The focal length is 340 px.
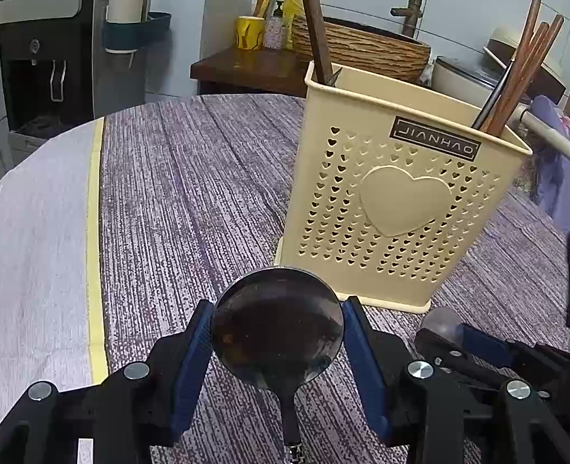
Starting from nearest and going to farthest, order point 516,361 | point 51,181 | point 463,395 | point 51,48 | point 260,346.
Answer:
point 463,395
point 260,346
point 516,361
point 51,181
point 51,48

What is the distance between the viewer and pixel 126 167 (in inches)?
13.23

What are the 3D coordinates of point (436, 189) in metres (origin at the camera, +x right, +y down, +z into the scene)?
(0.088, -0.024, 0.182)

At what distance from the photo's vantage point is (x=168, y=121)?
44.3 centimetres

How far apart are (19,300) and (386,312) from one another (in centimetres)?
27.9

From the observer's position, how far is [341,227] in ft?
0.698

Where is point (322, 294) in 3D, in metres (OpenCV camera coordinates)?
(0.013, 0.022, 0.119)

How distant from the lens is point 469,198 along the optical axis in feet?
0.610

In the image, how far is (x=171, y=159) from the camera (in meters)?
0.358

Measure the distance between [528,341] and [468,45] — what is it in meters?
1.089

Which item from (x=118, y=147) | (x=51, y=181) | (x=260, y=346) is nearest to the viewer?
(x=260, y=346)

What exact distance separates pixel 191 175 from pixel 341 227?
0.636ft

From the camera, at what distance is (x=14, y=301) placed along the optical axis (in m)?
0.188

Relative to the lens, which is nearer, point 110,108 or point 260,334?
point 260,334

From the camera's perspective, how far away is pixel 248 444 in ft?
0.528

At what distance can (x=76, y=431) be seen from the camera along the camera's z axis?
0.063 meters

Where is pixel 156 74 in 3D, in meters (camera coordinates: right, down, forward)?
(-0.353, -0.428, 0.817)

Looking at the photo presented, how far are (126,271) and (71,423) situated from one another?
0.618 feet

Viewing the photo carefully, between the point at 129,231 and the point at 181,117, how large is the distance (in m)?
0.251

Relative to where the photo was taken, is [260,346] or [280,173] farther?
[280,173]

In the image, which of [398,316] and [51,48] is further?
[51,48]

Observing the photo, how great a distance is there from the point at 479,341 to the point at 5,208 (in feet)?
1.393

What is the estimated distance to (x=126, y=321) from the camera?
0.205m
